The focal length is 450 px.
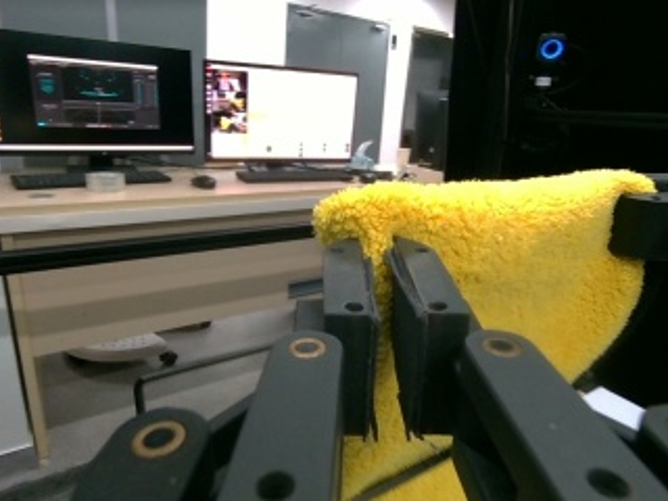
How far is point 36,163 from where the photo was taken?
1.44 meters

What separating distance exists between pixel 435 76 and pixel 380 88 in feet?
2.90

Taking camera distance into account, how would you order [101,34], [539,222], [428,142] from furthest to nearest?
[428,142] → [101,34] → [539,222]

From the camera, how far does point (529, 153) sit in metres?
1.49

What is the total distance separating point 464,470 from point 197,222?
4.251 ft

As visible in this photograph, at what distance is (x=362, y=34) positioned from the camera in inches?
188.03

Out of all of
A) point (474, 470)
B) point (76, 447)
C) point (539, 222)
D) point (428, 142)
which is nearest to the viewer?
point (474, 470)

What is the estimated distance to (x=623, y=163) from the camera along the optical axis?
1288mm

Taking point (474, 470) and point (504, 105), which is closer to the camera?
point (474, 470)

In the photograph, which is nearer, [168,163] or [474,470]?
[474,470]

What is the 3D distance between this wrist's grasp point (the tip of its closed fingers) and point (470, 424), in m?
0.05

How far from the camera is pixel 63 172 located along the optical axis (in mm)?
1413

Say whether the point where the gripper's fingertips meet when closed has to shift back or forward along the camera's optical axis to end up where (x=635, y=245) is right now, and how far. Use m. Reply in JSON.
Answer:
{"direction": "forward", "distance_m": 0.049}

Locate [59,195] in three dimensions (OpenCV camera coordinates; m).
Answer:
(-0.729, -0.147, 1.187)

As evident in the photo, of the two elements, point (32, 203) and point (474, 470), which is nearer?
point (474, 470)

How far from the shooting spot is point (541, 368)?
2.52 inches

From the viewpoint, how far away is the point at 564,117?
54.16 inches

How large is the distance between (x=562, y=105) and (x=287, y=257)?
3.309ft

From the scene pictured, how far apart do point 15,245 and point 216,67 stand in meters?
0.88

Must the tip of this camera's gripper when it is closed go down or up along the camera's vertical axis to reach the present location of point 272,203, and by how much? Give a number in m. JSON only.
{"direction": "up", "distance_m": 0.153}

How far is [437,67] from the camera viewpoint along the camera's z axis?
18.158 ft

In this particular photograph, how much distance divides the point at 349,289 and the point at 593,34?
5.168ft

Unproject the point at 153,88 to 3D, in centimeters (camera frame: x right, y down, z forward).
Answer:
(-61.0, -54.7, 151.8)

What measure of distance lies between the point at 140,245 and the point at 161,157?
0.84 m

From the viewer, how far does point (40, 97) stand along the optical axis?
134.9 centimetres

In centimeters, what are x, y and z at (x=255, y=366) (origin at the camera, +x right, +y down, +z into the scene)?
(-31.1, 46.0, 179.1)

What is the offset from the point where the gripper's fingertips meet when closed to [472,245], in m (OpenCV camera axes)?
(0.028, -0.009, 0.006)
